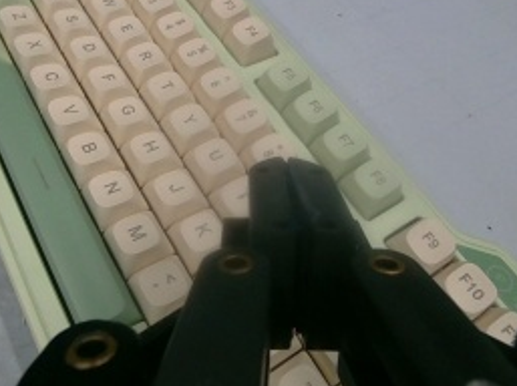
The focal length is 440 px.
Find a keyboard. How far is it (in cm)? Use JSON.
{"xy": [125, 83], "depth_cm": 17.3}
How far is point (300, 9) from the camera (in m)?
0.271
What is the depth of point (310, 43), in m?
0.255
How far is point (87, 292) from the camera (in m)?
0.129
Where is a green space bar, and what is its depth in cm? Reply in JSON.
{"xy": [87, 278], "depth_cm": 13.1}
